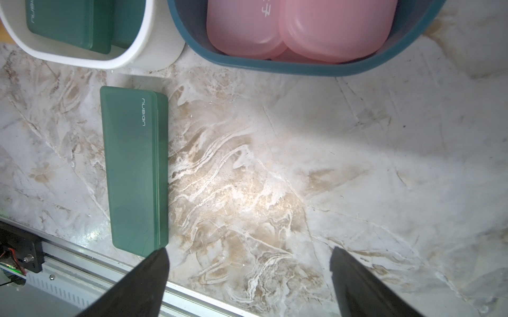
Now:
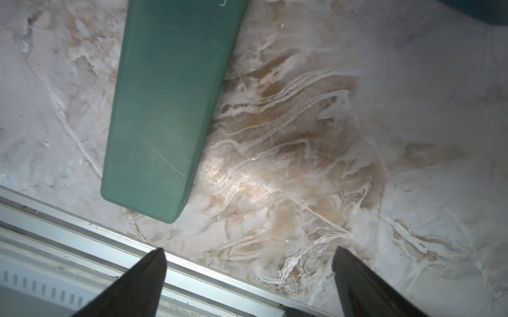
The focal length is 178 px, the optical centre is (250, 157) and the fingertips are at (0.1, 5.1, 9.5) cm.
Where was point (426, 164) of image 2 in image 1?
[333, 186]
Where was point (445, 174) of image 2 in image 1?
[356, 191]
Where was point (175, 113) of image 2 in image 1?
[139, 186]
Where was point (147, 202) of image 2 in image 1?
[137, 246]
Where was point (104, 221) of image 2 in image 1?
[126, 260]
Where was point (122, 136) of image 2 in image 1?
[117, 206]
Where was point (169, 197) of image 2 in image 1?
[147, 240]
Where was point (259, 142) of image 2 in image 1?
[200, 192]
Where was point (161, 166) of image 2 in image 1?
[140, 220]
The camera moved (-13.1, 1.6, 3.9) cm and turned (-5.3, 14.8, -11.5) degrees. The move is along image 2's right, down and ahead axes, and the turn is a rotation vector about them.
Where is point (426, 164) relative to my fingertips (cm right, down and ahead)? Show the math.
Same point in image 1: (333, 186)
Lens distortion: small
With the camera's turn undone = (333, 186) rotated by (5.3, -14.8, 11.5) degrees = (277, 178)
Shift in x = 277 − 426 = -149 px
Pixels from centre = 277 − 250 = 27 px
Depth = (focal length × move right − pixels from centre × move ahead) ÷ shift = (178 × (-13.1) − 27 × 3.9) ÷ (-149) = (-2331.8 − 105.3) ÷ (-149) = -2437.1 ÷ (-149) = 16.4 cm
Right of the camera = (x − centre x) × depth ÷ focal length = (426 − 250) × 16.4 ÷ 178 = 16.2 cm
Down from the camera = (y − centre y) × depth ÷ focal length = (164 − 157) × 16.4 ÷ 178 = 0.6 cm
From the fingertips = (right, down, depth) − fingertips = (16.2, 0.6, 16.4) − (0.1, 5.1, 9.5) = (16.1, -4.5, 6.9) cm
Between the fingers? no
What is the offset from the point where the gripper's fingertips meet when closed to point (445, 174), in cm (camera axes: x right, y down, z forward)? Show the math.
Same point in image 1: (356, 191)
Lens distortion: small
With the camera's turn undone = (356, 191) rotated by (5.3, -14.8, 11.5) degrees = (294, 185)
Shift in x = 294 − 445 = -151 px
Pixels from centre = 294 − 250 = 44 px
Depth = (focal length × move right − pixels from centre × move ahead) ÷ shift = (178 × (-13.1) − 44 × 3.9) ÷ (-151) = (-2331.8 − 171.6) ÷ (-151) = -2503.4 ÷ (-151) = 16.6 cm
Right of the camera ≈ 18.3 cm
Down from the camera ≈ 1.4 cm
From the fingertips = (right, down, depth) − fingertips = (18.3, 1.4, 16.6) − (0.1, 5.1, 9.5) = (18.2, -3.7, 7.1) cm
Between the fingers? no
